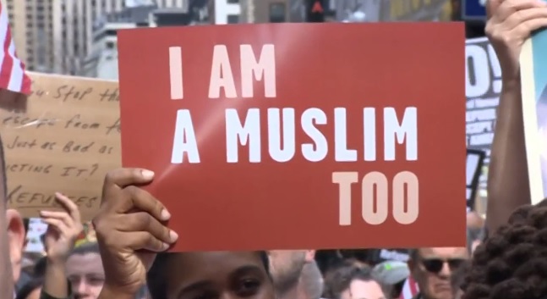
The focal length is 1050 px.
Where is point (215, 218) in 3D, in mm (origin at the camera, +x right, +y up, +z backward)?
(-100, -118, -1800)

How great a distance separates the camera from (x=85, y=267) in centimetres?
320

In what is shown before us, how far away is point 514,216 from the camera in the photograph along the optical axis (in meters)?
1.08

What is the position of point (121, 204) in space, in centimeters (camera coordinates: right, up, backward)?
(-25, -9, -172)

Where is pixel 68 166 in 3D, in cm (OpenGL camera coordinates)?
(-46, -4, -237)

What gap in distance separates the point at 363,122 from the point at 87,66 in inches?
142

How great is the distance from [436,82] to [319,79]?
204 mm

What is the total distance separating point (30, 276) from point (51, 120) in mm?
1143

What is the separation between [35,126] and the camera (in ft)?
7.86

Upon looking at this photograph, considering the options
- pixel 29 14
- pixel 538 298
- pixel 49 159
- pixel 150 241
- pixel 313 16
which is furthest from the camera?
pixel 313 16

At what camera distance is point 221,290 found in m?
1.97

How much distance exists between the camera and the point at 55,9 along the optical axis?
5.47 m

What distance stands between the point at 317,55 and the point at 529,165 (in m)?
0.41

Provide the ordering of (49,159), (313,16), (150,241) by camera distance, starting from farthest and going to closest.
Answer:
(313,16)
(49,159)
(150,241)

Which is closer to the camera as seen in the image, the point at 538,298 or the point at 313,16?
the point at 538,298

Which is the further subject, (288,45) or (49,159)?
(49,159)

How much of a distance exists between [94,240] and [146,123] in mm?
1497

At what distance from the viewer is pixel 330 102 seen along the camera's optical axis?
6.00ft

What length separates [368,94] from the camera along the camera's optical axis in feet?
6.01

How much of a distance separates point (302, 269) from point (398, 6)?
5659 millimetres

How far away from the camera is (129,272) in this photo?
1735mm

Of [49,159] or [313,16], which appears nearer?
[49,159]

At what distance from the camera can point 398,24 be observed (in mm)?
1817
